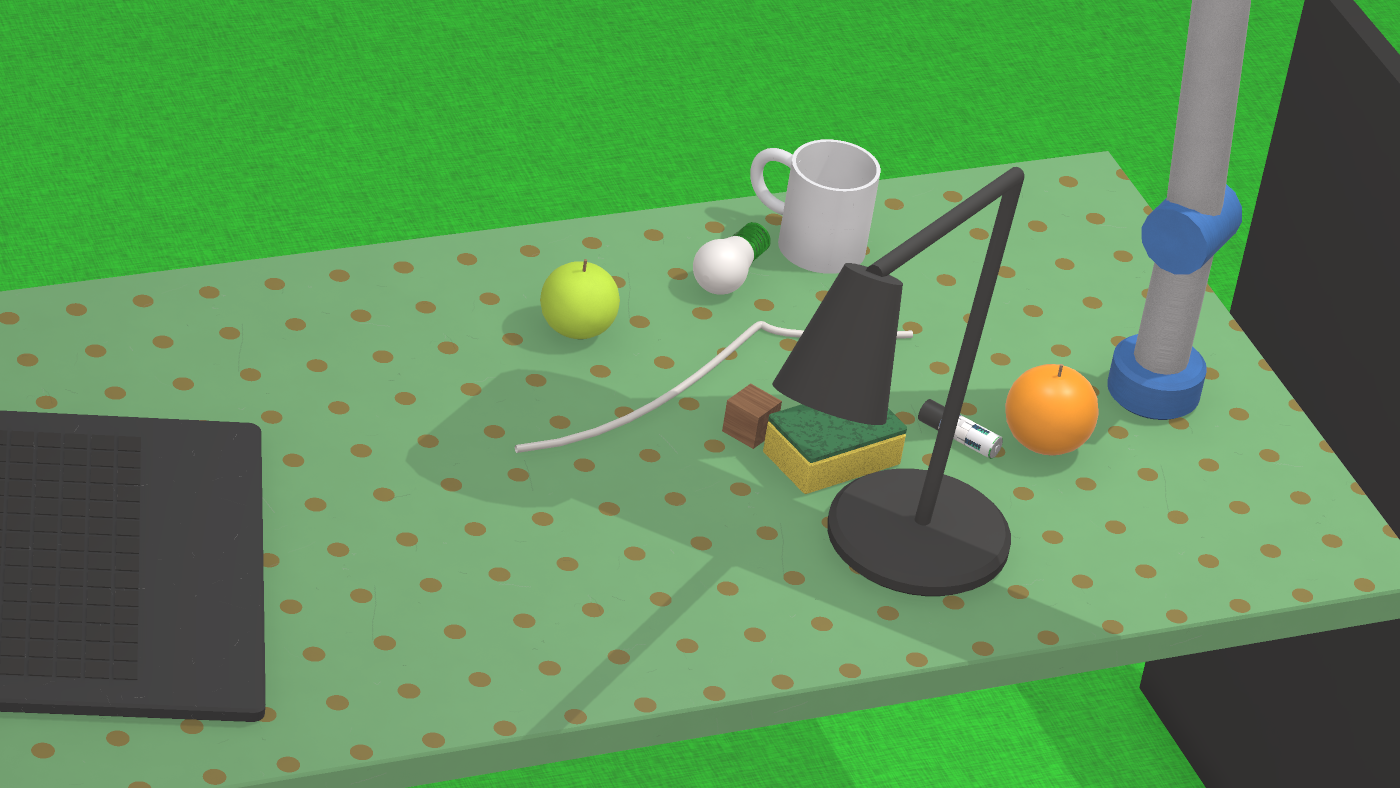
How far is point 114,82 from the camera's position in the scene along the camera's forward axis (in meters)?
4.968

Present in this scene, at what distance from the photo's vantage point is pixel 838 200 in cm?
374.2

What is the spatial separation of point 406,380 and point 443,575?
0.224m

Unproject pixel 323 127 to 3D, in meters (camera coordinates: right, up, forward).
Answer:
(-0.382, 0.271, 4.952)

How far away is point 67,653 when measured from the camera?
330.2cm

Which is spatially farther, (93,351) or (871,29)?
(871,29)

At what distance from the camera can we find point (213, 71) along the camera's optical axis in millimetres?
5006

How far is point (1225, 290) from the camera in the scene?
16.162 ft

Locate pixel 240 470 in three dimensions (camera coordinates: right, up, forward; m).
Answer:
(-0.328, -0.055, 3.482)

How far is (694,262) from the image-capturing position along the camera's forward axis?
12.241ft

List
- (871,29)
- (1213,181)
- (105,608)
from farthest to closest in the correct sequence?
(871,29), (1213,181), (105,608)

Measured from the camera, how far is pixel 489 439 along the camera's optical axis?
3.566m

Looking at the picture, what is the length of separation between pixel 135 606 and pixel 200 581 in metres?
0.054

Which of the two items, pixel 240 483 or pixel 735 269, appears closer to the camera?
pixel 240 483

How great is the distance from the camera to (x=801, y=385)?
3.148 metres

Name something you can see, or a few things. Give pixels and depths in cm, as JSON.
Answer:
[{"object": "bulb", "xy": [729, 259], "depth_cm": 371.8}]

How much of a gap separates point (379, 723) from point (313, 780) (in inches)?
2.73

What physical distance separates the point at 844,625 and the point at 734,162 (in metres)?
1.598
